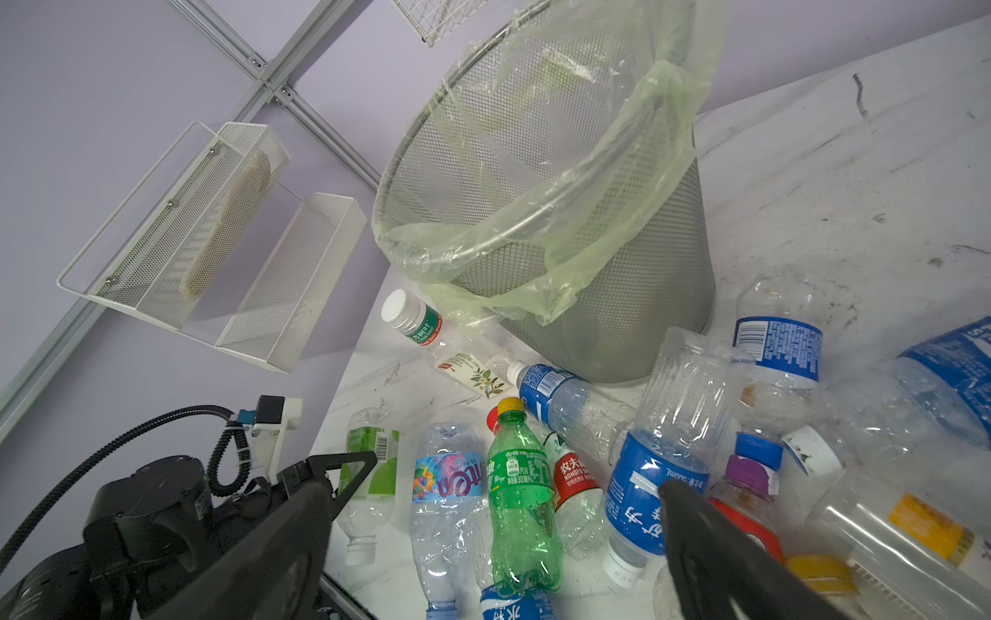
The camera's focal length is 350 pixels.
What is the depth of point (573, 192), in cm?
17.2
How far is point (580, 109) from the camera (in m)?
0.36
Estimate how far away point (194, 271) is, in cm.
50.2
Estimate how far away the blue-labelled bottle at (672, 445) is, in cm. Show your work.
Physical size ≈ 20.7 cm
Endpoints: (618, 584), (713, 340)
Size in the image = sqrt((713 - 618)^2 + (584 - 340)^2) = 262 px
Distance from the camera = focal length * physical size / size in the image = 350 * 20.7 / 262 = 27.7 cm
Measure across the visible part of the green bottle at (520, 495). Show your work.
Physical size ≈ 5.8 cm
Endpoints: (489, 497), (553, 494)
Size in the image = sqrt((553 - 489)^2 + (497 - 494)^2) = 64 px
